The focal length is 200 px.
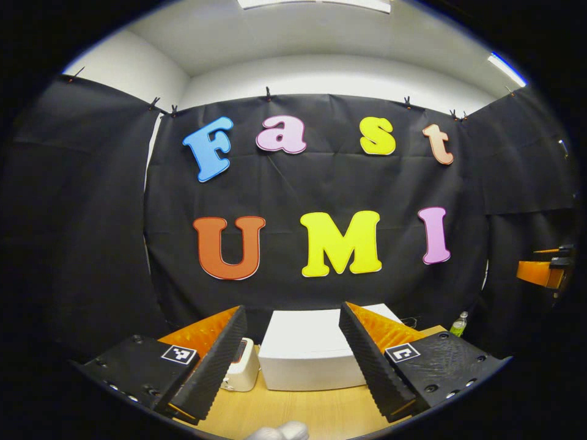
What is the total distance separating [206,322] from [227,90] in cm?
119.0

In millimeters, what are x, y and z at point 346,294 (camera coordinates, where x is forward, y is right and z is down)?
(744, 222, 353)

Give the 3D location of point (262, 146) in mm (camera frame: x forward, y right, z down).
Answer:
(785, -134, -359)

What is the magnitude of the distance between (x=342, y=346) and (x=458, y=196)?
95.5 centimetres

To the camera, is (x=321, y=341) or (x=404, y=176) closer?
(x=321, y=341)

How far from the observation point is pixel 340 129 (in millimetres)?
792

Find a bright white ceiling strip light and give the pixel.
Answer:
[507, 68]

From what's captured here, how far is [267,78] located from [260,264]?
111.5 cm

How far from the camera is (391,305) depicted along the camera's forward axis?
0.730 m

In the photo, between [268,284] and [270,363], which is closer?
[270,363]

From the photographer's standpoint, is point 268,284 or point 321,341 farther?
point 268,284

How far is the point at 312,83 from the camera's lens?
2.672 feet

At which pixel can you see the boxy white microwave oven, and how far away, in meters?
(309, 348), 0.366 meters

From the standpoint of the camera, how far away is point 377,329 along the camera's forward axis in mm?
91

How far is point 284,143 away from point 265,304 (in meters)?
0.773

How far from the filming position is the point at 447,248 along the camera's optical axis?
727 mm

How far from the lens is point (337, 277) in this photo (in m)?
0.753

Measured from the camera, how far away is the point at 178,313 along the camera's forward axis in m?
0.692

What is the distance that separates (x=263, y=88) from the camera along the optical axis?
0.817 m
